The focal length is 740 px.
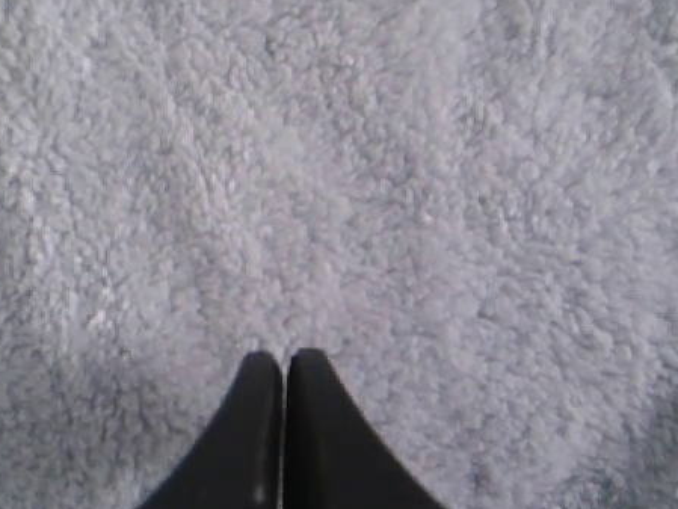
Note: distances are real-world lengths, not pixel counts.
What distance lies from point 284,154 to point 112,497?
0.237ft

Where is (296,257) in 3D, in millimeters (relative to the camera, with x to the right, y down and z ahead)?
(-8, 1, 136)

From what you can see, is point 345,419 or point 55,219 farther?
point 55,219

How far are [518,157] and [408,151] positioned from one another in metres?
0.02

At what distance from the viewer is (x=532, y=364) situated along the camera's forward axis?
137 millimetres

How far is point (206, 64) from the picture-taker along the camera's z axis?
13.2 centimetres

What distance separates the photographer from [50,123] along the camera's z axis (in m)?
0.13

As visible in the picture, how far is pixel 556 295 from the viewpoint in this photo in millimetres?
135

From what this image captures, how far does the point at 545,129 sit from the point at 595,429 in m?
0.05

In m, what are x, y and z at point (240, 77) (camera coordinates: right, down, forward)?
(-0.018, -0.032, 0.132)

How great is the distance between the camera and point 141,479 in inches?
5.55

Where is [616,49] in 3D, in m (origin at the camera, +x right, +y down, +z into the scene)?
(0.048, -0.035, 0.130)

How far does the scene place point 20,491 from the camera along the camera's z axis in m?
0.14

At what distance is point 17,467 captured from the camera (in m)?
0.14

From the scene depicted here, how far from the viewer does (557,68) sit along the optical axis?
131 mm

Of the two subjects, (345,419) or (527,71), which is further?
(527,71)

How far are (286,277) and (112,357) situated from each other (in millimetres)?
36

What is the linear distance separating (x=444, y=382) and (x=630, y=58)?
0.07 m

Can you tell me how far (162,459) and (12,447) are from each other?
2.9 cm

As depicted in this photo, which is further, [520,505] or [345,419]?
[520,505]

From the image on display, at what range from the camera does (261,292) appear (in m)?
0.14
